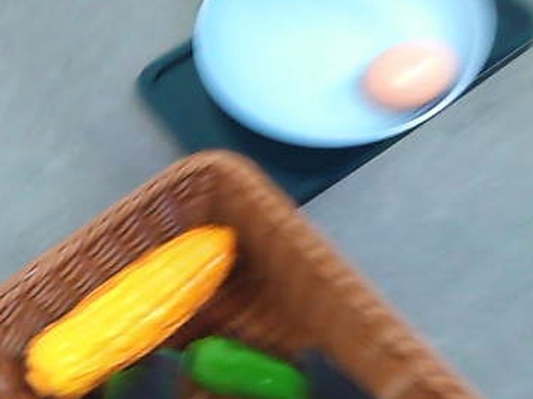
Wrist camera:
To list the green pepper at (x=222, y=368) ahead of the yellow corn cob when naming things across the image from one edge to the other, which edge, left or right, do you begin at? -> right
Is a rightward sweep from the image centre the one that risks meeting the black tray at (x=169, y=82)? -> no
Would pushing the yellow corn cob toward the pinkish-brown egg at (x=411, y=73) send it rightward in this image? -> yes
If the pinkish-brown egg at (x=411, y=73) tows the green pepper at (x=222, y=368) behind it, which way is the pair heading in the image, right or left? -> right
Would the test x < width / 2 evaluate to true for the black tray at (x=169, y=82)? -> yes
